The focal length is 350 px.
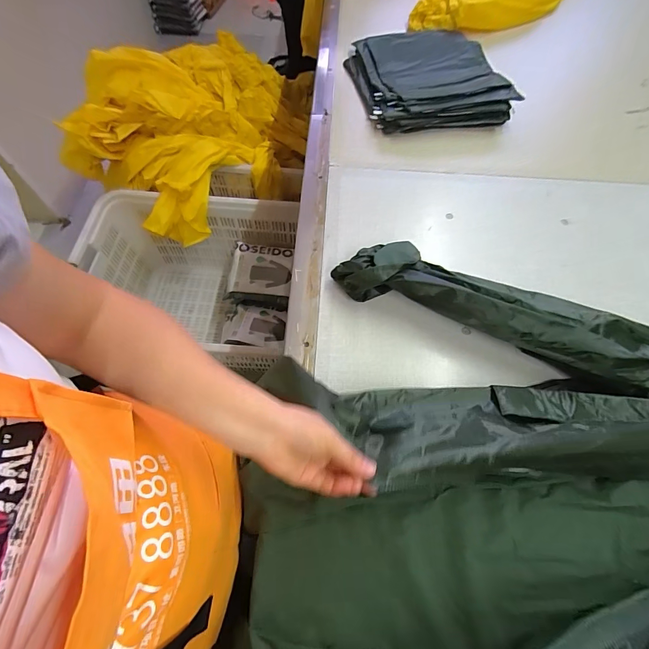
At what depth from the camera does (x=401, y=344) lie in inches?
21.27

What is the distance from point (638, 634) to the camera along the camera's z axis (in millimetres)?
342

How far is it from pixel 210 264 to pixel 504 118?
1146 mm

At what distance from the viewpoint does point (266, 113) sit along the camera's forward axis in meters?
1.382

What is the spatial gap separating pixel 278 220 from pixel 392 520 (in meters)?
1.061

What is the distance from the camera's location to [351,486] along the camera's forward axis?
32.4 centimetres

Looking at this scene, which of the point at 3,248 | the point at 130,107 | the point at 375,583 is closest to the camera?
the point at 3,248

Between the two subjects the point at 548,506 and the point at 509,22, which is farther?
the point at 509,22

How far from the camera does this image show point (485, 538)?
41.5 centimetres

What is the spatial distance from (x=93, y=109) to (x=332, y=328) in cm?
120.7

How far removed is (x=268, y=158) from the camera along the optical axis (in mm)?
1288

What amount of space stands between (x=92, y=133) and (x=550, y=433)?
1.485 meters

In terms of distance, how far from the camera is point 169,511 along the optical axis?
0.316 metres

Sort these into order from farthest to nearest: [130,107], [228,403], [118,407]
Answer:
[130,107]
[228,403]
[118,407]

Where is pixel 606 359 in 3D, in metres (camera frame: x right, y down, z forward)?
(0.362, 0.045, 0.444)

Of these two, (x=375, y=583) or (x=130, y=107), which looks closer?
(x=375, y=583)

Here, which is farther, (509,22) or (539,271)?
(509,22)

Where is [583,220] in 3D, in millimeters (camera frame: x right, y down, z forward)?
(492, -197, 658)

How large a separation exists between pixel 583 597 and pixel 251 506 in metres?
0.402

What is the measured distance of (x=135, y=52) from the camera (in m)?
1.231

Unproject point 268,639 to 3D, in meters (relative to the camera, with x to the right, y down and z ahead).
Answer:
(-0.059, 0.334, 0.366)

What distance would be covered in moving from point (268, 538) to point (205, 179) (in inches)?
43.44

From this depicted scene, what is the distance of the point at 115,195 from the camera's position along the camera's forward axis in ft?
4.011
